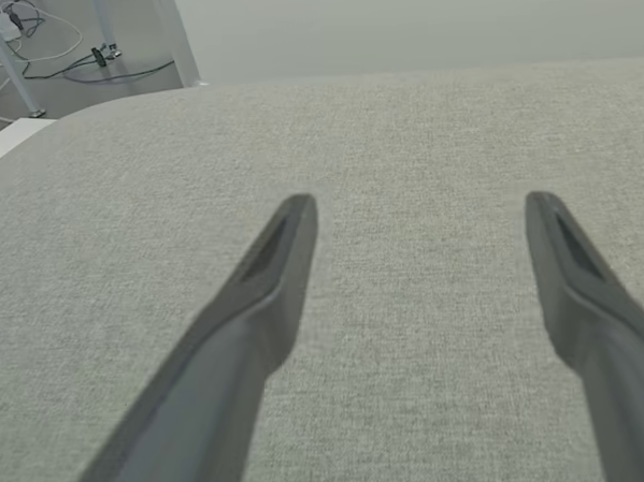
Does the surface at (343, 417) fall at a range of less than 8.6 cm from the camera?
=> nope
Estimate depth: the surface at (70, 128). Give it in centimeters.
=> 45.0
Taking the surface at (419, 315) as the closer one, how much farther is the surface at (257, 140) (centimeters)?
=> 13.2
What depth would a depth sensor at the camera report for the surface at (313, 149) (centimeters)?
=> 33.2
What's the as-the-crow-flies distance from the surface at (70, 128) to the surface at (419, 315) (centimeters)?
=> 35.7
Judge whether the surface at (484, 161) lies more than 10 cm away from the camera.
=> yep
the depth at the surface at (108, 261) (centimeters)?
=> 29.4
